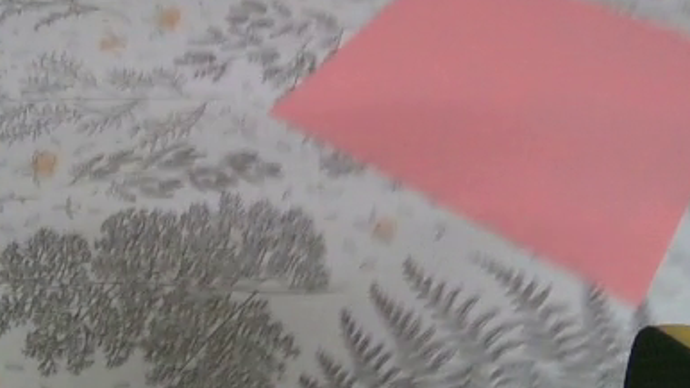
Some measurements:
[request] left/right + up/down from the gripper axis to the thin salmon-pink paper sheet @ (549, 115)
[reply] Right: 14.3 cm; down: 9.2 cm.
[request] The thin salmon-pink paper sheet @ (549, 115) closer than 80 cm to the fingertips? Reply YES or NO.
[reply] YES.
